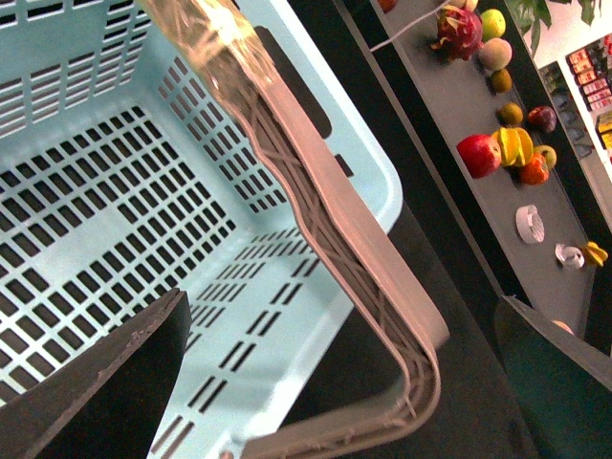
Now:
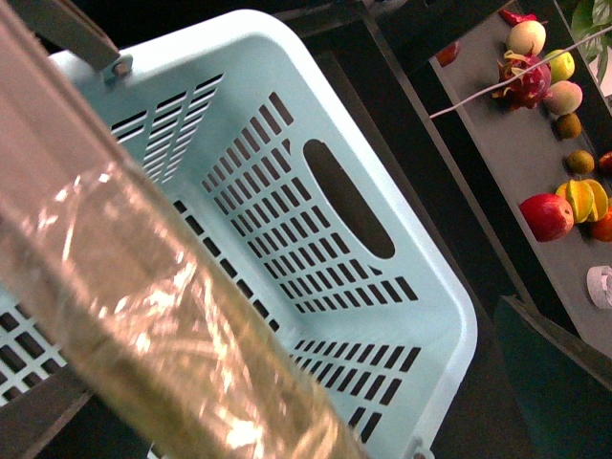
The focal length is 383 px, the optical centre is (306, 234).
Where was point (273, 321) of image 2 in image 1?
[229, 221]
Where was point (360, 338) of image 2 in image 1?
hidden
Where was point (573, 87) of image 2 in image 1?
[503, 43]
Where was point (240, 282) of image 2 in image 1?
[198, 184]
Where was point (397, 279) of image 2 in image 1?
[336, 157]
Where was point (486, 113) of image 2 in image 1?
[425, 61]
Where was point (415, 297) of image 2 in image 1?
[351, 173]
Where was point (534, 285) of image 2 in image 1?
[467, 211]
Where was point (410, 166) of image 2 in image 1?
[354, 99]
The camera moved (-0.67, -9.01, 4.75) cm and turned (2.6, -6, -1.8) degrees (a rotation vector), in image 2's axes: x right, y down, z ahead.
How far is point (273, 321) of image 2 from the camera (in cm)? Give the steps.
Same point in image 1: (229, 221)
Lens distortion: small
Without the rotation = (229, 221) rotated by (-2.6, 6, 1.8) degrees = (270, 237)
Disparity in y = 237 − 321 = -84 px
Pixels from centre = 237 − 234 = 3 px
Depth = (focal length × move down − pixels from centre × move ahead) / disparity = (383 × (-9.01) − 3 × 4.75) / (-84) = (-3450.83 − 14.25) / (-84) = -3465.08 / (-84) = 41.3 cm
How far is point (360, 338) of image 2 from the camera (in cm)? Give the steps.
Same point in image 1: hidden, so can't triangulate
Depth by eye ≈ 35.0 cm
